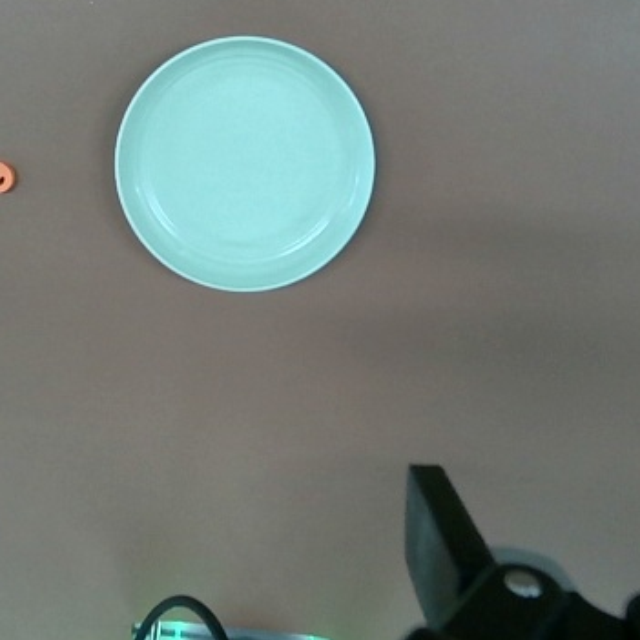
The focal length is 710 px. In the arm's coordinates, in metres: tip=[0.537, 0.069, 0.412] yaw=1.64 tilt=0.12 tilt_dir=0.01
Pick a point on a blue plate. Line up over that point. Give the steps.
Blue plate: pixel (245, 143)
Spot straight below the gripper: (236, 177)
Gap right in the picture: about 0.007 m
Gap up in the picture: about 0.028 m
Picture right, in the arm's axes = (cos(yaw), sin(yaw)) = (cos(1.64), sin(1.64)) = (-0.069, 0.998)
Picture up, in the arm's axes = (-sin(yaw), cos(yaw)) = (-0.998, -0.069)
Move = gap right * picture right + gap up * picture up = 0.007 * (-0.069, 0.998) + 0.028 * (-0.998, -0.069) = (-0.028, 0.005) m
Target = tip + move = (0.537, 0.069) + (-0.028, 0.005) = (0.509, 0.074) m
Length of the move = sqrt((-0.028)^2 + 0.005^2) = 0.028 m
Already lined up (within 0.02 m)? 0.028 >= 0.02, so no
